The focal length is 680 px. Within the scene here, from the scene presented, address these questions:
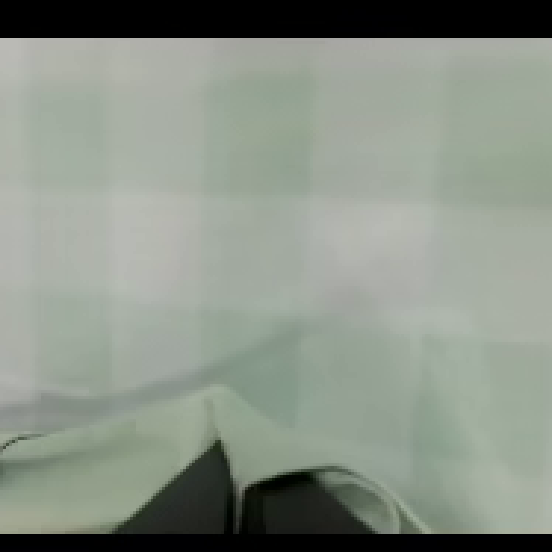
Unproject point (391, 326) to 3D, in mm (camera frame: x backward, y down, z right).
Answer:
(-226, 17, 38)

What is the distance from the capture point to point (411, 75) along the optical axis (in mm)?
215

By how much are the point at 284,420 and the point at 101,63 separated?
0.150 meters

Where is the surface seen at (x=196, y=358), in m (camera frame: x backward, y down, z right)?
(-0.256, 0.032, -0.030)

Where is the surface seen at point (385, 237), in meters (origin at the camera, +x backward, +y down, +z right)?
(-0.223, -0.012, 0.035)

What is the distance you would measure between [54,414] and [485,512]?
0.179 metres

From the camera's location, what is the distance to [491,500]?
8.64 inches

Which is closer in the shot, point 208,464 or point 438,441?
point 208,464

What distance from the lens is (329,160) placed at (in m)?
0.228

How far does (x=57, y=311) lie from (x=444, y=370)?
159 mm

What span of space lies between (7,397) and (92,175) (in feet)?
0.367

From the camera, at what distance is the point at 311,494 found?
14.7cm

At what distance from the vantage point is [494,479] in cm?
21.8

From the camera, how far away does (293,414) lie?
0.798 feet

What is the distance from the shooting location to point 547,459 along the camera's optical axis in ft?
0.693

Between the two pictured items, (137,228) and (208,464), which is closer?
(208,464)

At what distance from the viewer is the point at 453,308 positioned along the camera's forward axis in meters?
0.217

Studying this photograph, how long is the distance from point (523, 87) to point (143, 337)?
15.8 cm

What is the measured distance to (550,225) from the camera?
8.04 inches

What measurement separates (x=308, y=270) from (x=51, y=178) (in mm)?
115
